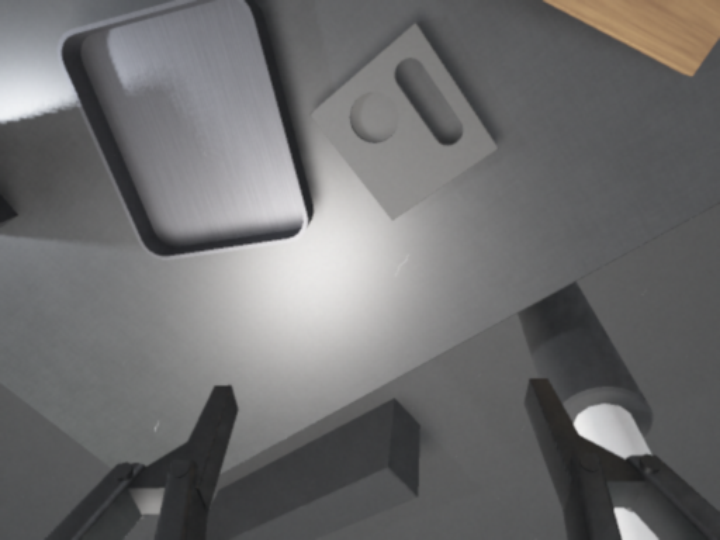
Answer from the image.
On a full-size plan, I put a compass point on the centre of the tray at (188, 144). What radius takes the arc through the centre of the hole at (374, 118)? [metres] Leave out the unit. 0.15
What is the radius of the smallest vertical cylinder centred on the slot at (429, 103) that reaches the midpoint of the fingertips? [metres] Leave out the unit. 0.06
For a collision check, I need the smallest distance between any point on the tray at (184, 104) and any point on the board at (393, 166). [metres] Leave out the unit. 0.02
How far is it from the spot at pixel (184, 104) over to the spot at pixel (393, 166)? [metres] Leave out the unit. 0.18
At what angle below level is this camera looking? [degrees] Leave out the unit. 62
